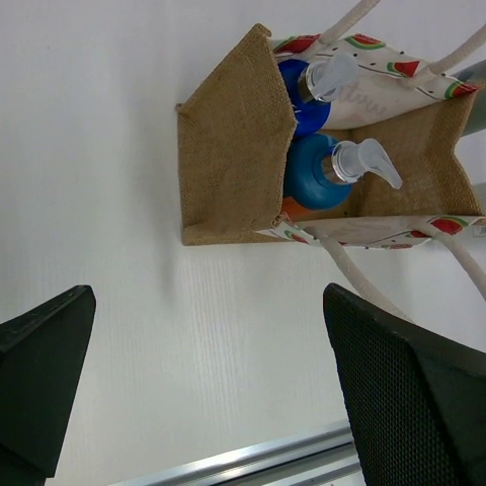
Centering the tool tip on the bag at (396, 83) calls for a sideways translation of 16 cm right.
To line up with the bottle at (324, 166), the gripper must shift right.
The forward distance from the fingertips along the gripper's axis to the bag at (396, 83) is 23 cm.
